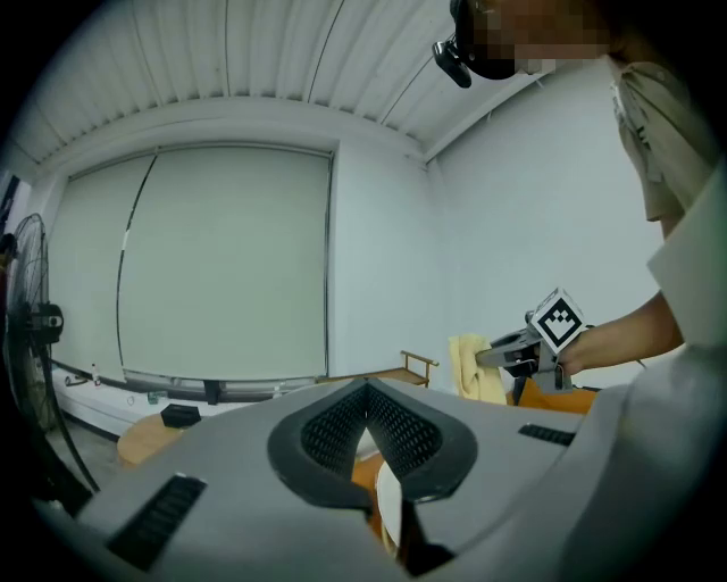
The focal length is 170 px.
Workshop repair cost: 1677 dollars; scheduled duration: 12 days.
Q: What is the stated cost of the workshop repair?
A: 1677 dollars
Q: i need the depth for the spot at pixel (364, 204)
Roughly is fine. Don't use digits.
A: fifty-one inches
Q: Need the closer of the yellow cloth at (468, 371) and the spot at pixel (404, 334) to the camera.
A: the yellow cloth at (468, 371)
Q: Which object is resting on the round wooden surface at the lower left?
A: A small black box-like object is resting on the round wooden surface.
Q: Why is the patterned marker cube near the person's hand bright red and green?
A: The marker cube is not red and green; it is black and white.
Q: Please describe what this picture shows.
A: The picture shows a wide-angle view from a gripper in a white-walled room, with a person at the right using another gripping device to hold a yellow cloth, a covered window behind, and a fan at the left.
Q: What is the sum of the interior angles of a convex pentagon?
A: The interior angles of a convex pentagon sum to 540 degrees.
